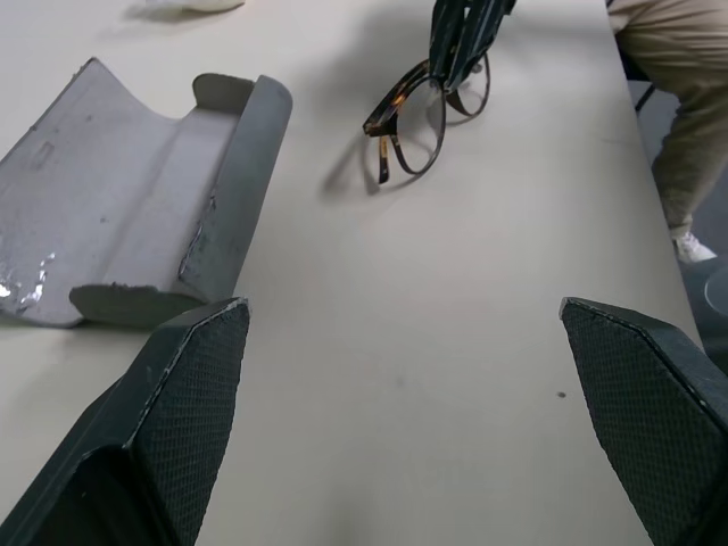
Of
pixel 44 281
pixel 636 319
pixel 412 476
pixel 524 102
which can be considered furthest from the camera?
pixel 524 102

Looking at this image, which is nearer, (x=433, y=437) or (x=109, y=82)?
(x=433, y=437)

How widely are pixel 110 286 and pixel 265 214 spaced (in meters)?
0.088

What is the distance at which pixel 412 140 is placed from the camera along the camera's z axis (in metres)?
0.265

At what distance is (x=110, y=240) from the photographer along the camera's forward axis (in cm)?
22.3

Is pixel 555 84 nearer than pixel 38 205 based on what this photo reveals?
No

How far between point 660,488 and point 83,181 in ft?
0.908

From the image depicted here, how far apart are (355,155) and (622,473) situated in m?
0.214

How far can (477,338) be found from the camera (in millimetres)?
189

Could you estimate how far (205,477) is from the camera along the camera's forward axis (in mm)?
74

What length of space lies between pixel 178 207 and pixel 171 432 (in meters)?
0.195

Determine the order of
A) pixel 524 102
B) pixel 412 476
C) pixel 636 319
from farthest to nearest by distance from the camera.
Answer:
pixel 524 102 > pixel 412 476 > pixel 636 319

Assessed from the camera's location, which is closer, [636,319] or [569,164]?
[636,319]

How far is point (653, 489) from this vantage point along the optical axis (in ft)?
0.226

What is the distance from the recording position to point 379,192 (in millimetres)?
242

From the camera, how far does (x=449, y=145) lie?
0.262 metres

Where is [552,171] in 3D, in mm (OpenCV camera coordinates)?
(105, -57, 250)

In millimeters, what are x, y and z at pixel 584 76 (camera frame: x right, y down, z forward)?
(152, -136, 307)

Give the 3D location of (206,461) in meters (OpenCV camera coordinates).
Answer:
(-0.027, 0.032, 0.074)

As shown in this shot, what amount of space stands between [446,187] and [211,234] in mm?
126

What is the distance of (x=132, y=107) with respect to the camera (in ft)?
0.891

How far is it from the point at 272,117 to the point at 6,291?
150 millimetres

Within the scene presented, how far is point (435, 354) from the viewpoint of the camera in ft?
0.607
